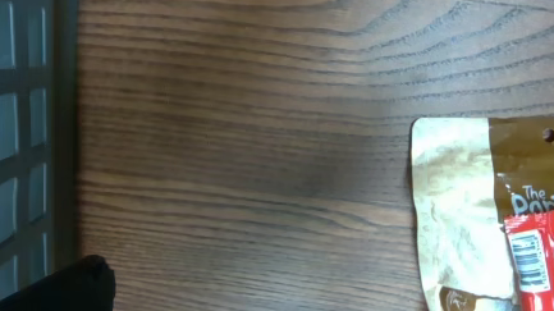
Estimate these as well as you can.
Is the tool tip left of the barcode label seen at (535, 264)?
Yes
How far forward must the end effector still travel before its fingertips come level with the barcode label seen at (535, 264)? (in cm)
9.7 cm
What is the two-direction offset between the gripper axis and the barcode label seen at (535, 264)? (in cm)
11.2 cm right / 8.9 cm down
